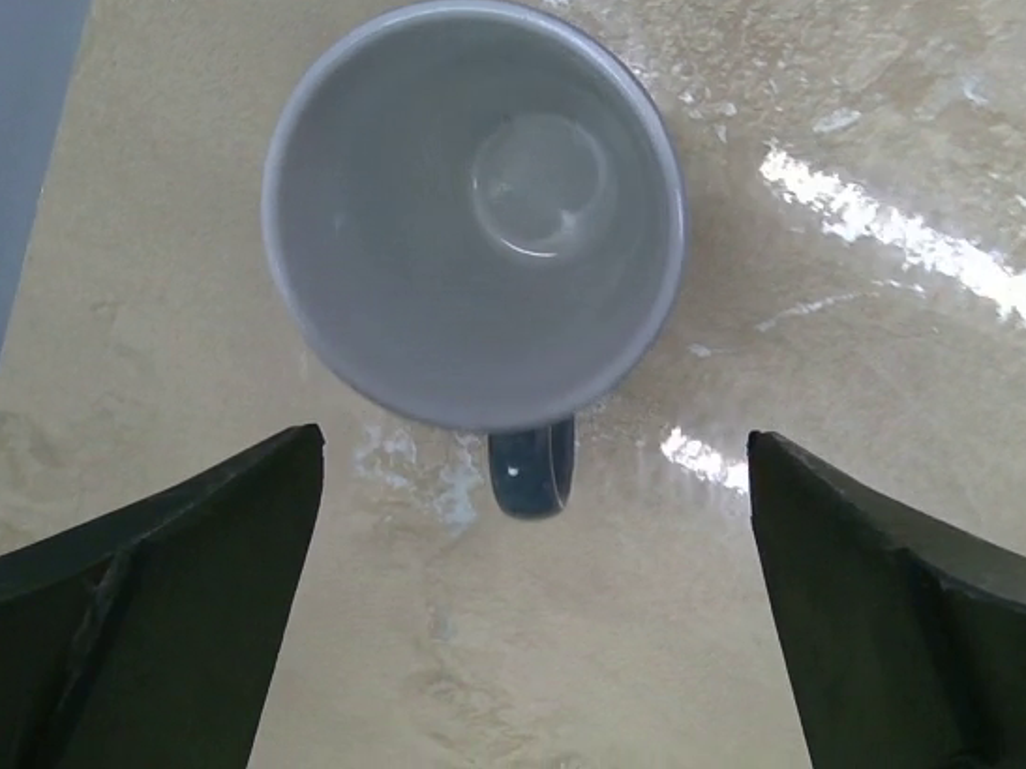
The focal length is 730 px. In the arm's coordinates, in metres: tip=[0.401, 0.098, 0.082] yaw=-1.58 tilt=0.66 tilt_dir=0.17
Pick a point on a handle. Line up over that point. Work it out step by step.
Handle: pixel (533, 460)
Going straight down, the gripper lands at: (532, 447)
Offset right in the picture ≈ 0.001 m
Offset up in the picture ≈ -0.001 m
Picture right, in the arm's axes = (cos(yaw), sin(yaw)) = (cos(-1.58), sin(-1.58)) = (-0.009, -1.000)
Picture up, in the arm's axes = (-sin(yaw), cos(yaw)) = (1.000, -0.009)
Move = offset right · picture right + offset up · picture up = 0.001 · (-0.009, -1.000) + (-0.001) · (1.000, -0.009) = (-0.001, -0.001) m
Target = tip + move = (0.401, 0.098) + (-0.001, -0.001) = (0.400, 0.097) m
Length of the move = √((-0.001)² + (-0.001)²) = 0.001 m
Lined up before the move (within 0.02 m)? 0.001 < 0.02, so yes
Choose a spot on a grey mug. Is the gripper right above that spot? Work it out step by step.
Grey mug: pixel (475, 197)
Going straight down, the gripper lands at: (532, 447)
Offset right in the picture ≈ -0.026 m
Offset up in the picture ≈ 0.049 m
Picture right, in the arm's axes = (cos(yaw), sin(yaw)) = (cos(-1.58), sin(-1.58)) = (-0.009, -1.000)
Picture up, in the arm's axes = (-sin(yaw), cos(yaw)) = (1.000, -0.009)
Move = offset right · picture right + offset up · picture up = -0.026 · (-0.009, -1.000) + 0.049 · (1.000, -0.009) = (0.049, 0.026) m
Target = tip + move = (0.401, 0.098) + (0.049, 0.026) = (0.450, 0.124) m
Length of the move = √(0.049² + 0.026²) = 0.055 m
Lined up (within 0.02 m)? 0.055 ≥ 0.02, so no
